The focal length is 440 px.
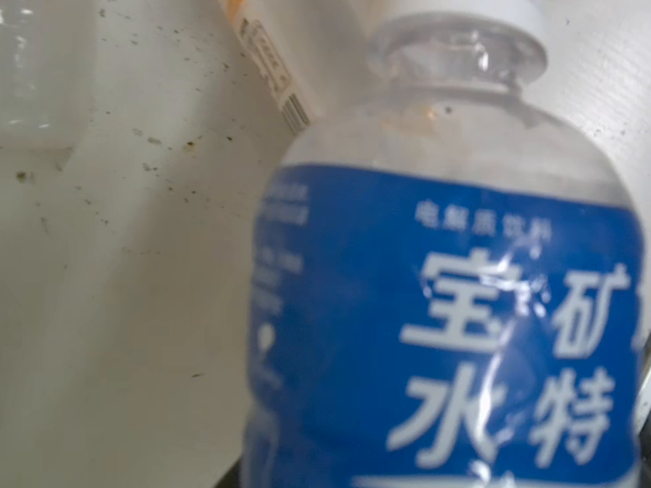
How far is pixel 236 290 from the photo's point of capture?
20.1 centimetres

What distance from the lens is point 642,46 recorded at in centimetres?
16.5

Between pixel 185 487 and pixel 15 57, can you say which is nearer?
pixel 15 57

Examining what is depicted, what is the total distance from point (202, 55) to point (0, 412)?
0.15 m

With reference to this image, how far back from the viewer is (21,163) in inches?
8.12

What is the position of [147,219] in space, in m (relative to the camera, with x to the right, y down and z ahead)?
(-0.068, -0.011, 0.202)

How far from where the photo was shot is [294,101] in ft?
0.46

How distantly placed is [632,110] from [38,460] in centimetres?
28.5

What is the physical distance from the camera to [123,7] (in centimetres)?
19.4

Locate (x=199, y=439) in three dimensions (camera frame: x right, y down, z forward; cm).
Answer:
(-4.8, 7.4, 21.0)

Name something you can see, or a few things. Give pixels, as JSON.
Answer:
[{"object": "Pocari Sweat bottle", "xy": [445, 345]}]

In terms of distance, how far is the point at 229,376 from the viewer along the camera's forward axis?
205 millimetres

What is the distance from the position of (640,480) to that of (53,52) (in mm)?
181

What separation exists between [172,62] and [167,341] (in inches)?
4.19

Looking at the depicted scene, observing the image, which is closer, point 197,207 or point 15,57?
point 15,57

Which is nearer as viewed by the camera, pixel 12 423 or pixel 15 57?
pixel 15 57

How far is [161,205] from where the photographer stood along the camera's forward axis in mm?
201

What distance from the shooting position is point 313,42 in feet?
0.44
